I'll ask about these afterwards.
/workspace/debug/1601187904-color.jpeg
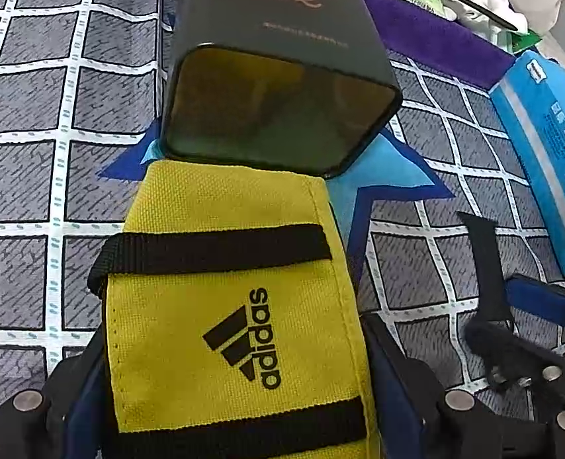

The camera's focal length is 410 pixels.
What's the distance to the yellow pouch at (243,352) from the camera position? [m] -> Looks like 0.096 m.
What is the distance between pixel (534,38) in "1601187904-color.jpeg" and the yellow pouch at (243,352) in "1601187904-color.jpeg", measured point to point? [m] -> 0.397 m
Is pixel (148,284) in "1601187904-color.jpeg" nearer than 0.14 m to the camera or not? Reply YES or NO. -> YES.
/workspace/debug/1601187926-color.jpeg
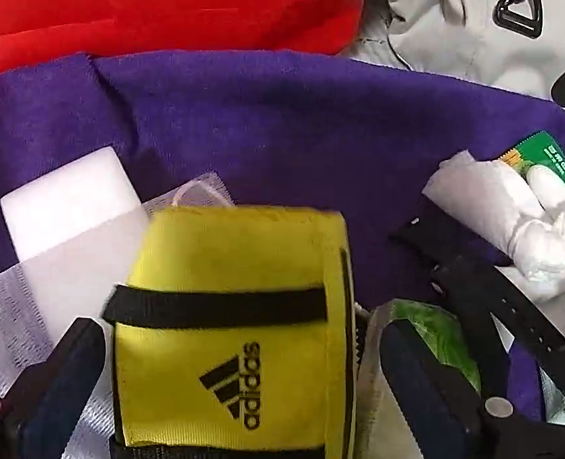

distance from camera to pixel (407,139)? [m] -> Its depth is about 0.210 m.
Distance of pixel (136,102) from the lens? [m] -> Approximately 0.175 m.
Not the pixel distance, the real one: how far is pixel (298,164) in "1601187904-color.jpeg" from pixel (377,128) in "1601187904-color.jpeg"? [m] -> Roughly 0.038 m in a straight line.
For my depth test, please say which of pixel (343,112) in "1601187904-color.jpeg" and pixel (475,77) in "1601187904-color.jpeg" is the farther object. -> Pixel (475,77) in "1601187904-color.jpeg" is further.
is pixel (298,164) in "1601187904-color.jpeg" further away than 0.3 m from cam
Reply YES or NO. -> NO.
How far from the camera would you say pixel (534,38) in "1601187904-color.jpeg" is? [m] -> Its depth is about 0.309 m.
